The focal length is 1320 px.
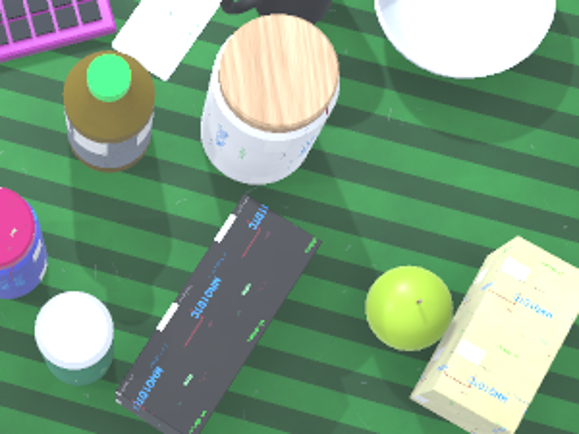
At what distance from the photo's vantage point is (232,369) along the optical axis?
91.2 cm

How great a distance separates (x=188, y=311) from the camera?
0.917 m

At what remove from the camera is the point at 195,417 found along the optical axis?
2.960ft

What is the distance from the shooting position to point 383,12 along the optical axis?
3.482 ft

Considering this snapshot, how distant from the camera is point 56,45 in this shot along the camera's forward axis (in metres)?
1.042

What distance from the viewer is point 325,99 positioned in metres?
0.908

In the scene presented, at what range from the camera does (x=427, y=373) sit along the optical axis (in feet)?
3.322

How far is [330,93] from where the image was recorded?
90.9cm
